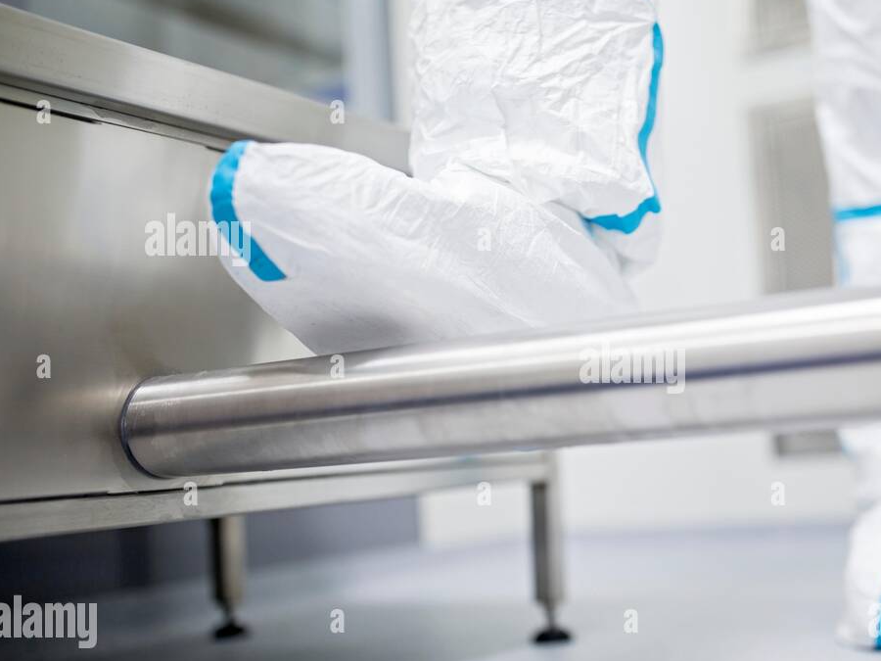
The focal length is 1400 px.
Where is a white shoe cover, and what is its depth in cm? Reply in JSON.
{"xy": [401, 249], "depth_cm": 93.7}
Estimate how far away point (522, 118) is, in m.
1.05
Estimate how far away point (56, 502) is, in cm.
98.6
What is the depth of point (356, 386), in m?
0.94
